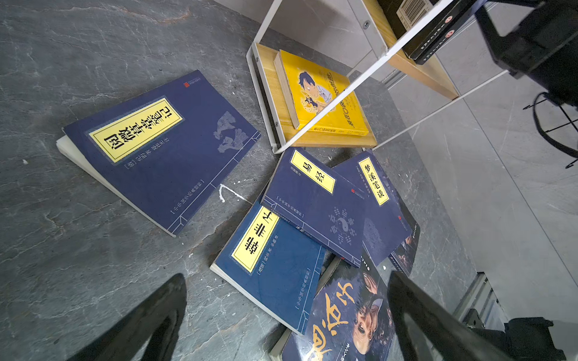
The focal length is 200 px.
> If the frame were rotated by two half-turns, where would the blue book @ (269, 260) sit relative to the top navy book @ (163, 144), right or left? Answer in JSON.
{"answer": "right"}
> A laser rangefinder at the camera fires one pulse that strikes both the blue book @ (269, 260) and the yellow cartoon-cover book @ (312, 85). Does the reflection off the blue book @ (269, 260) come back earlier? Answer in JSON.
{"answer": "yes"}
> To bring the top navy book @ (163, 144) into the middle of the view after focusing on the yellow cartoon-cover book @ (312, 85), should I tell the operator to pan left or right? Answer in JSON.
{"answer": "left"}
